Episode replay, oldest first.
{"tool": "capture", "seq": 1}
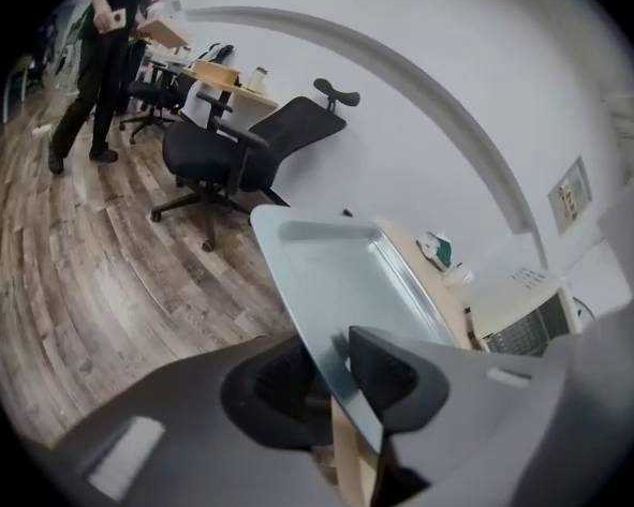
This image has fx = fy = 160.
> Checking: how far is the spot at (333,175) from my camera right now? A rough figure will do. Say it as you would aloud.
One hundred fourteen centimetres.
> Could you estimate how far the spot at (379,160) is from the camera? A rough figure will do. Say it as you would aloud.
Ninety-seven centimetres.
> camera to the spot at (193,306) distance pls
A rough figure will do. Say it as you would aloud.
Sixty-five centimetres.
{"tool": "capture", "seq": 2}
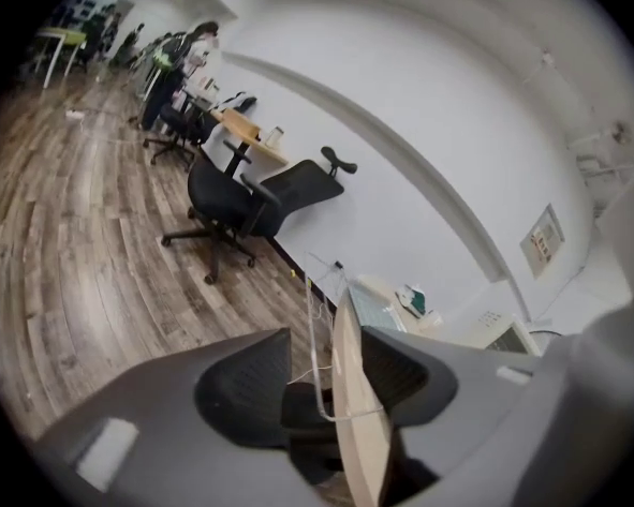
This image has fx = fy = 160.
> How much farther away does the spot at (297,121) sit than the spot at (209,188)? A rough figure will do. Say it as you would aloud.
Fifty-eight centimetres.
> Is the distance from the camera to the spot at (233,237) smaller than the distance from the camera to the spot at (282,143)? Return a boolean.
True
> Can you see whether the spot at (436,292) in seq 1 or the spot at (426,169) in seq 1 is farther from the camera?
The spot at (426,169) in seq 1.
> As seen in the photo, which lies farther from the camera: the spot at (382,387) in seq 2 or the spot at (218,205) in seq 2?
The spot at (218,205) in seq 2.
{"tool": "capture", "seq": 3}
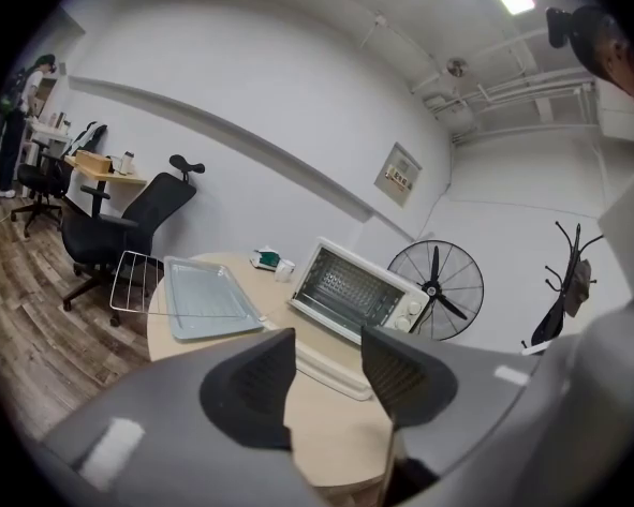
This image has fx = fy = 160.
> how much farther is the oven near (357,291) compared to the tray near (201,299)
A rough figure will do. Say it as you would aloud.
Thirty-seven centimetres.
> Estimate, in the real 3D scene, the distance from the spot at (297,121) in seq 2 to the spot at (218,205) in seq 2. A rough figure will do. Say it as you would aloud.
One hundred twenty-two centimetres.
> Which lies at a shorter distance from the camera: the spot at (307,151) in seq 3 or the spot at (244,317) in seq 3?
The spot at (244,317) in seq 3.
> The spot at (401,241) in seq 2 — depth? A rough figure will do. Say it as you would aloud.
One hundred nineteen centimetres.
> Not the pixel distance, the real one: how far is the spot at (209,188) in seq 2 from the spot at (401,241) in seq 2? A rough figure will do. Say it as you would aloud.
One hundred thirty-three centimetres.
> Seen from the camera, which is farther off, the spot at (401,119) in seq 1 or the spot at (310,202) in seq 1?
The spot at (310,202) in seq 1.
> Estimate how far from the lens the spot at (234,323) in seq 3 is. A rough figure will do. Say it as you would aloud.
Thirty-five centimetres.
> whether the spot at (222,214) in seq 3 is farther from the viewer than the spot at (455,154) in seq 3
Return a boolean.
False
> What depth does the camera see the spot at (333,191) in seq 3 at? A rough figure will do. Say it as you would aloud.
One hundred forty-five centimetres.
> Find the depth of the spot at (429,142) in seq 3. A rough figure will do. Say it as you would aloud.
One hundred forty-one centimetres.
